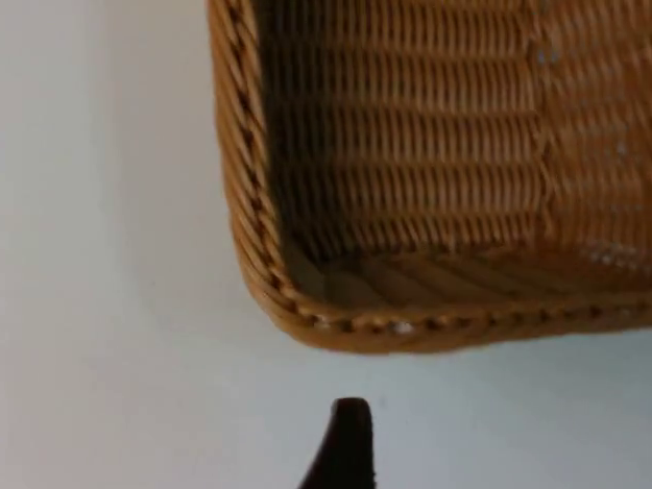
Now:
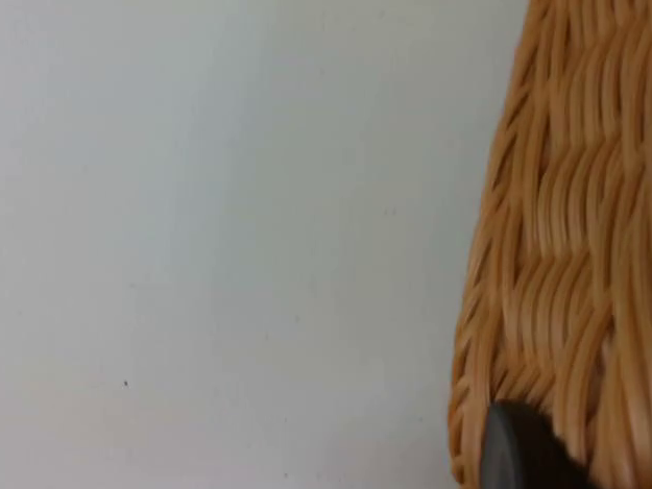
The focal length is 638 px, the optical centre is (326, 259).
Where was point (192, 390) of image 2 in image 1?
[18, 185]
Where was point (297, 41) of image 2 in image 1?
out of view
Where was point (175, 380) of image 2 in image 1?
[3, 179]
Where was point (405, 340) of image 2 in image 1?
[182, 129]
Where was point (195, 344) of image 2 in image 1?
[12, 152]
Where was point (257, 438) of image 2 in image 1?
[79, 213]
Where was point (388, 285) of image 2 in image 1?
[158, 90]
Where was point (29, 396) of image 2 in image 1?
out of view
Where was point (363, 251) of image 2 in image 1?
[130, 68]
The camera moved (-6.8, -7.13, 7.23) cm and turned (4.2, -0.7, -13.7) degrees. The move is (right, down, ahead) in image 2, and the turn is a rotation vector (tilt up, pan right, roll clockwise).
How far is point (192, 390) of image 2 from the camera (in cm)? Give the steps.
Same point in image 1: (18, 185)
Lens distortion: small
Corrected for the turn = (18, 185) rotated by (-4.2, 0.7, 13.7) degrees = (51, 163)
Disparity in y = 163 - 390 = -227 px
Pixels from centre = 163 - 259 = -96 px
Depth = (focal length × move down - pixels from centre × move ahead) / disparity = (638 × (-7.13) - (-96) × 7.23) / (-227) = (-4548.94 - (-694.08)) / (-227) = -3854.86 / (-227) = 17.0 cm
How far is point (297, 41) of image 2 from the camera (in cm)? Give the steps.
Same point in image 1: out of view, so can't triangulate
Estimated depth ≈ 18.5 cm
